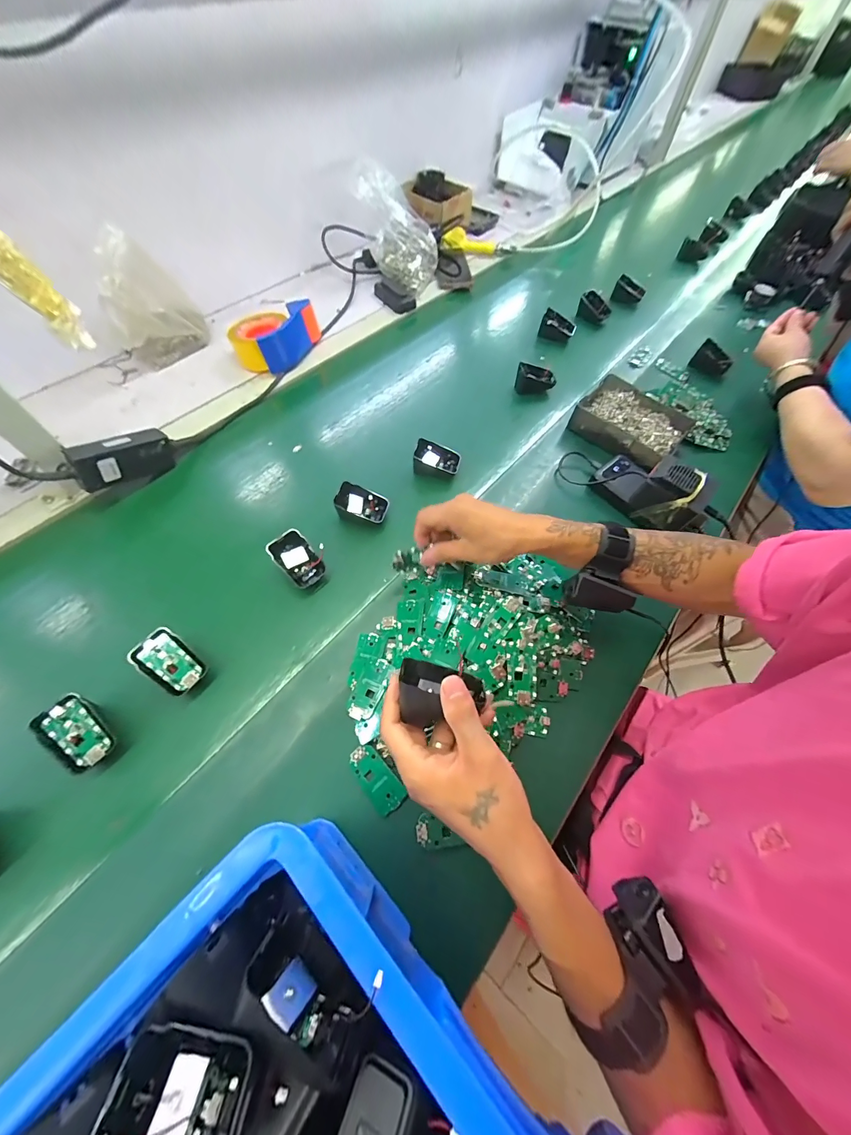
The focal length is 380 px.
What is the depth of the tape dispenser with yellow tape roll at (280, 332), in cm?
66.9
